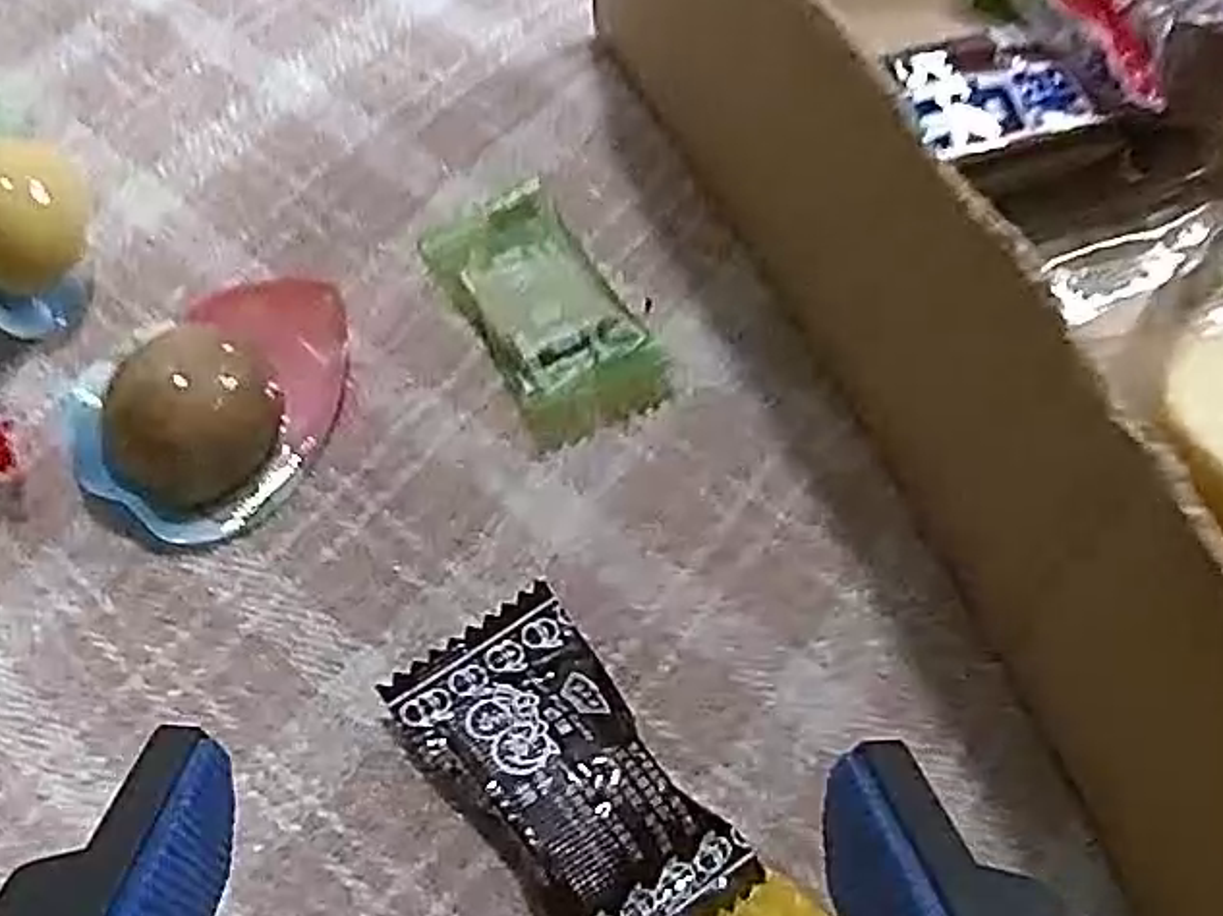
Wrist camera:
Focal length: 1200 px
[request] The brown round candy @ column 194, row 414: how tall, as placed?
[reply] 1.5 centimeters
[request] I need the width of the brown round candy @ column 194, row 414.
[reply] 2.7 centimeters
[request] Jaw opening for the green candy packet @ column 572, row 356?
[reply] 2.3 centimeters
